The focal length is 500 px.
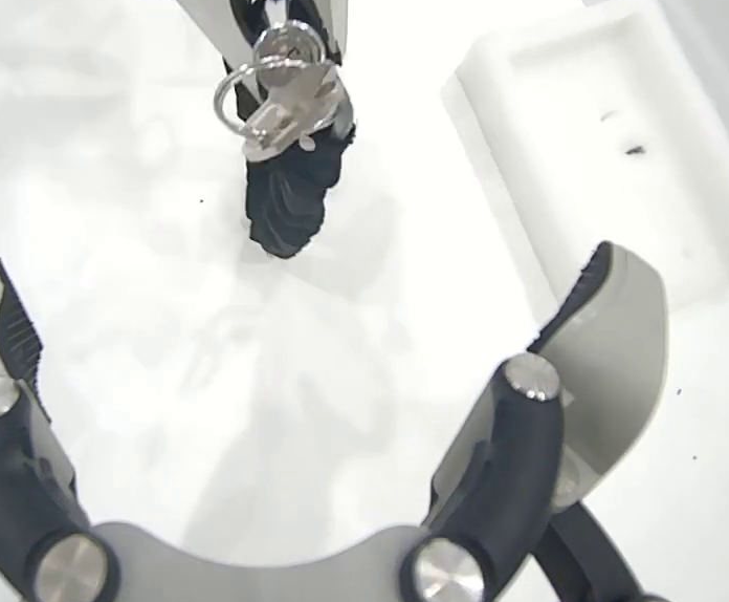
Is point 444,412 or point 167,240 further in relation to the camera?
point 444,412

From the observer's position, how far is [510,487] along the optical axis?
76 mm

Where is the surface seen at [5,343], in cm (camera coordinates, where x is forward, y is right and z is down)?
(9.0, -7.1, 0.9)

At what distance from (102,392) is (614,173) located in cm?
45.8

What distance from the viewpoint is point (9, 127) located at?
37.6 centimetres

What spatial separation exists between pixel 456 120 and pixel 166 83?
10.12 inches

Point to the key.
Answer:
(297, 108)

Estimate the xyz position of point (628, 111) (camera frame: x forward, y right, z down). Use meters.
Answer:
(0.440, 0.226, -0.163)

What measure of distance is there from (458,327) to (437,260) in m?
0.057

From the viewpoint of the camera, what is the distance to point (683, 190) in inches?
17.27

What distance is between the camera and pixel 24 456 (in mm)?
72

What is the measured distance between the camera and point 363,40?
424 mm

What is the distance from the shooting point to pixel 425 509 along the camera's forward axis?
416 mm

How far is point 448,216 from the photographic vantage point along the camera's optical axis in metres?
0.430

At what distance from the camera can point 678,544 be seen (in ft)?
1.454

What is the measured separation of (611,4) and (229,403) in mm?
451

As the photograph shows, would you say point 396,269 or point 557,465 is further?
point 396,269
